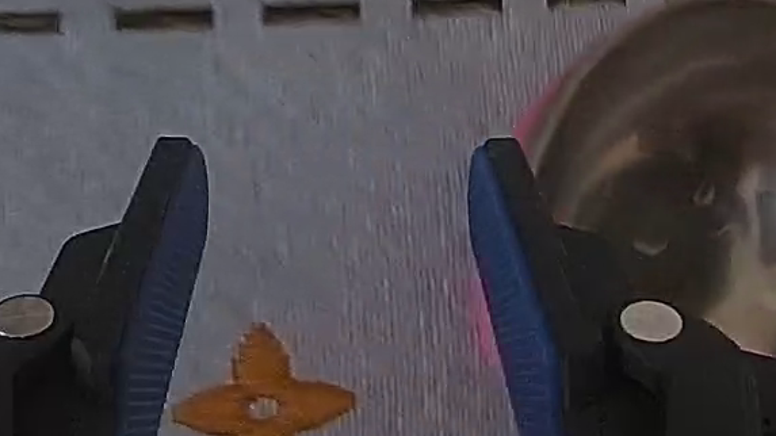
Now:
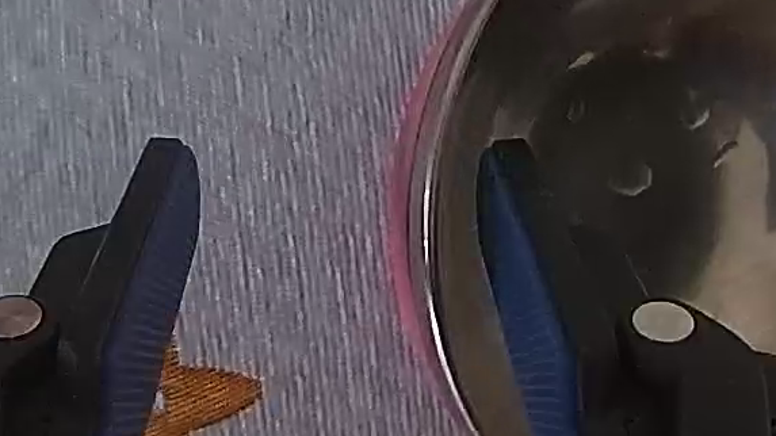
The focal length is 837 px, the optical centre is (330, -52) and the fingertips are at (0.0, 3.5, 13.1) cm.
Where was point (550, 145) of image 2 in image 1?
[587, 214]
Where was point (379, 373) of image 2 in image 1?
[449, 390]
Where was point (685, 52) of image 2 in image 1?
[699, 149]
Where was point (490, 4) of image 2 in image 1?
[562, 108]
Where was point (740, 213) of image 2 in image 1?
[740, 272]
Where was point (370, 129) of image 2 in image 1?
[451, 198]
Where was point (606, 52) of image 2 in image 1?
[636, 143]
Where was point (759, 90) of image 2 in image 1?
[756, 178]
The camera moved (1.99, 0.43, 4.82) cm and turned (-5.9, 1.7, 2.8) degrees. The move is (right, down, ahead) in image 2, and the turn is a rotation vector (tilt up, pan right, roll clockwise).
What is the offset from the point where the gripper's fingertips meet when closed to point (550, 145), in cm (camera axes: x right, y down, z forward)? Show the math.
Same point in image 1: (587, 214)
Lens distortion: too large to triangulate
Estimated depth ≈ 16.4 cm
Right of the camera ≈ 4.5 cm
Down from the camera ≈ 4.0 cm
From the fingertips = (right, down, depth) - fingertips = (4.5, 4.0, 16.4) - (0.0, 3.5, 13.1) = (4.5, 0.5, 3.3) cm
Between the fingers? no
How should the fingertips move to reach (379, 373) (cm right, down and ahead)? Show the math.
Same point in image 1: (449, 390)
Lens distortion: too large to triangulate
Estimated depth ≈ 15.8 cm
Right of the camera ≈ 1.0 cm
Down from the camera ≈ 8.8 cm
From the fingertips = (right, down, depth) - fingertips = (1.0, 8.8, 15.8) - (0.0, 3.5, 13.1) = (1.0, 5.3, 2.7) cm
Between the fingers? no
